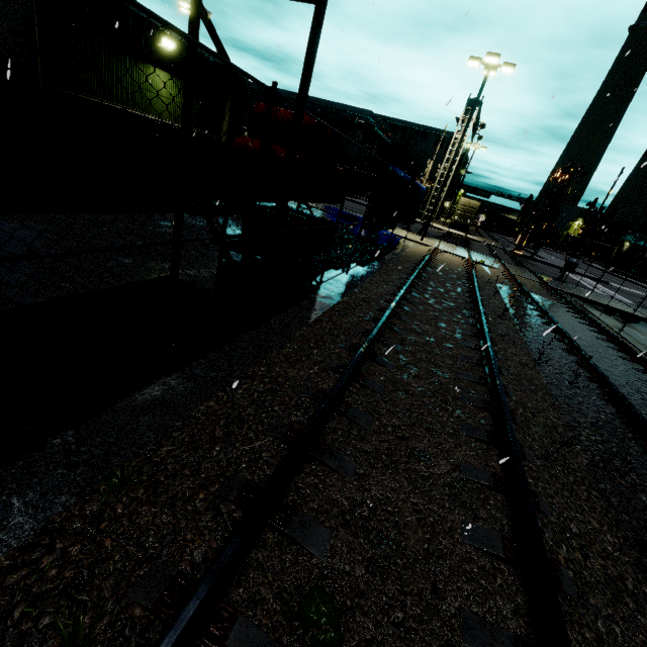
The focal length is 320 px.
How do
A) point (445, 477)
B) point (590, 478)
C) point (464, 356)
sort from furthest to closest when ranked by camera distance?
1. point (464, 356)
2. point (590, 478)
3. point (445, 477)

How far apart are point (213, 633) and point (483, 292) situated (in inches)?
486

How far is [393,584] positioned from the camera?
2268 mm

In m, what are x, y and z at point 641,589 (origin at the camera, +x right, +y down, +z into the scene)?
(2.82, 2.37, 2.87)

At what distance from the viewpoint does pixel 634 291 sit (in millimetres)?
36031

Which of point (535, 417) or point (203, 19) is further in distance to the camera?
point (535, 417)

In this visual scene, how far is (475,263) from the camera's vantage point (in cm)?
1917

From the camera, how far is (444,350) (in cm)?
620

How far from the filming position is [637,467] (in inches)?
174

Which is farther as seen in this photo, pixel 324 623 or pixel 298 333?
pixel 298 333

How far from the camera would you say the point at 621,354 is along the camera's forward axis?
9.40m

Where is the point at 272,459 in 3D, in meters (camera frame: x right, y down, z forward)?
(-0.46, 1.22, 2.90)

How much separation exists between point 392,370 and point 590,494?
8.87 ft

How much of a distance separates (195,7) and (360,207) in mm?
34886

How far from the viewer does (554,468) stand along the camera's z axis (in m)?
3.94

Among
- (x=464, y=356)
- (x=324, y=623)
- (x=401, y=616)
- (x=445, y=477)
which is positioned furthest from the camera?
(x=464, y=356)

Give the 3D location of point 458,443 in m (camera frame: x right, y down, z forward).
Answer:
(1.60, 1.42, 3.83)

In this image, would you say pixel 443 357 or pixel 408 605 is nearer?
pixel 408 605

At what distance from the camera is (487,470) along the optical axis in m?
3.47

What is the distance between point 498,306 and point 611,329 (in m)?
6.06

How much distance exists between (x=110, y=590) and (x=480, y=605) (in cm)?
242

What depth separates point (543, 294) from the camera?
602 inches

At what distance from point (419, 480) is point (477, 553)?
704mm
